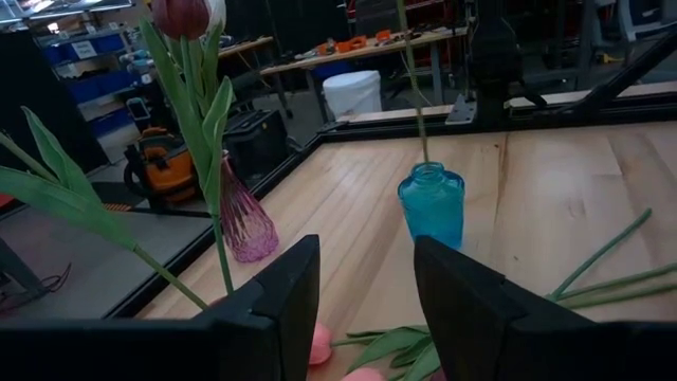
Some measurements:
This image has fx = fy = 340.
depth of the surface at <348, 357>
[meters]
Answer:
Maybe 0.300m.
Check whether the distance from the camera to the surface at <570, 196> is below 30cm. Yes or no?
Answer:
No
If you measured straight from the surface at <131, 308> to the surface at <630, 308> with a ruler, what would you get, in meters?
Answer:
Straight line: 0.516m.
